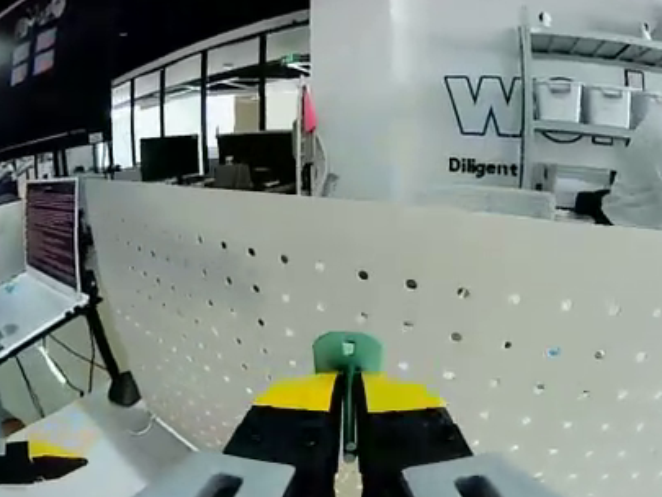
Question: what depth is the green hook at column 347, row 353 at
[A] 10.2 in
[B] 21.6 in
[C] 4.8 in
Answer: C

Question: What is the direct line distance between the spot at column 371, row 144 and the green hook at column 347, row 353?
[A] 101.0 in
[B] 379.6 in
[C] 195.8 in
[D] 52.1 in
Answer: A

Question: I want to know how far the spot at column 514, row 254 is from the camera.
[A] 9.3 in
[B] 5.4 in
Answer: B

